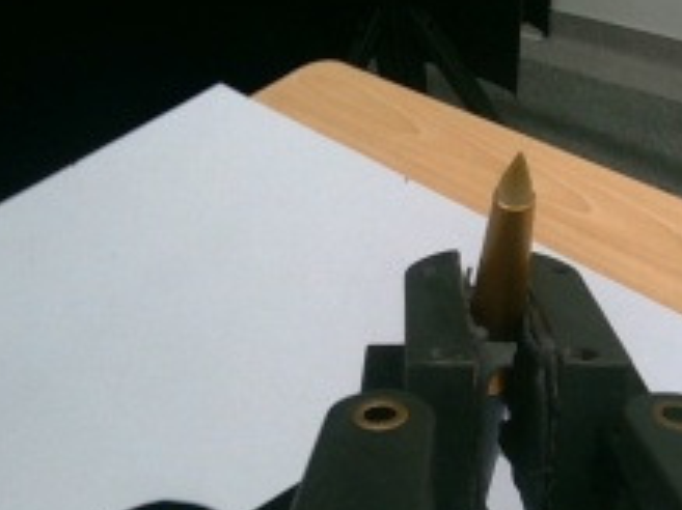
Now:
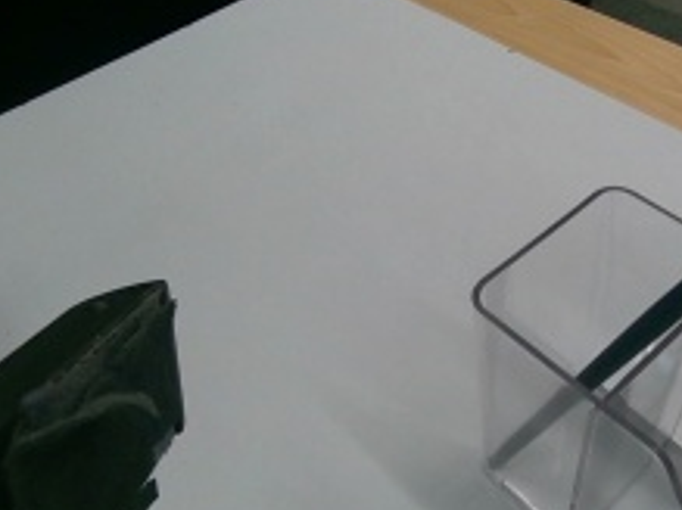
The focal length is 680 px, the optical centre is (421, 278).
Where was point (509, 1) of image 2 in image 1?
[410, 118]
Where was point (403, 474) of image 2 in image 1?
out of view
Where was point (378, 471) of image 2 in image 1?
out of view
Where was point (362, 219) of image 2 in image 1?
[240, 392]
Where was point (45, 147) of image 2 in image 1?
out of view
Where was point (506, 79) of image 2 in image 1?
[400, 213]
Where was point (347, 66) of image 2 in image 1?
[234, 206]
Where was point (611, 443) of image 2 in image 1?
out of view
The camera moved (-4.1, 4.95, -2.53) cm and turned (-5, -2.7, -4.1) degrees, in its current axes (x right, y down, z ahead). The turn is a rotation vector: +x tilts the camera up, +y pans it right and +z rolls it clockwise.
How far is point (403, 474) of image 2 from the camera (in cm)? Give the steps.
Match in image 1: out of view, so can't triangulate
Depth by eye ≈ 25.2 cm
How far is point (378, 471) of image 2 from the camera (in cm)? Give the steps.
Match in image 1: out of view, so can't triangulate
Depth by eye ≈ 25.4 cm
